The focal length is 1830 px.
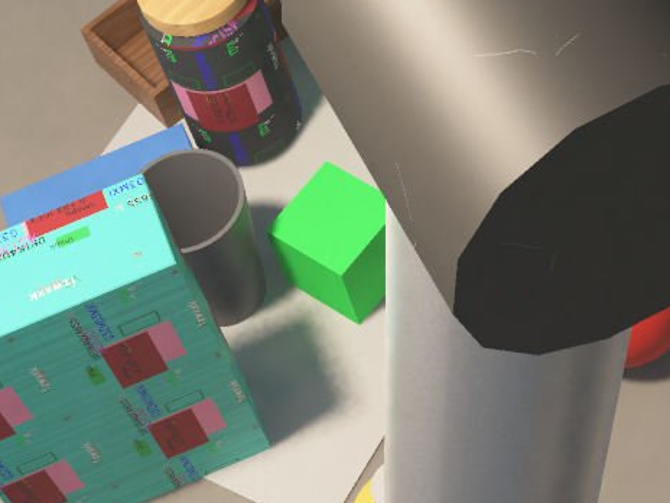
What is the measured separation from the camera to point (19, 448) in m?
0.99

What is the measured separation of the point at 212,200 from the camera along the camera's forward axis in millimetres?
1108

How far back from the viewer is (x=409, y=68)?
1.365 feet

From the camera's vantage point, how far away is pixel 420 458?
0.55 m

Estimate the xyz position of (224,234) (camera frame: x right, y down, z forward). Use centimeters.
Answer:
(-6.2, -0.9, 104.1)

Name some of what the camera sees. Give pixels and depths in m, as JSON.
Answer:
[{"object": "cup", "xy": [198, 214], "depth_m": 1.118}, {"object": "box", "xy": [74, 362], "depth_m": 0.941}, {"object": "jar", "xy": [218, 48], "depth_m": 1.086}]

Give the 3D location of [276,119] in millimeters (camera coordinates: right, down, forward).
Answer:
(-37, -84, 1161)

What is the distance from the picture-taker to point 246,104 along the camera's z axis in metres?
1.13

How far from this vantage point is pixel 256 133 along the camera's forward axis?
1.16 metres

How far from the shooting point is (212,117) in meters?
1.14

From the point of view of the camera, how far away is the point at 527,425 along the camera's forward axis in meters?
0.52
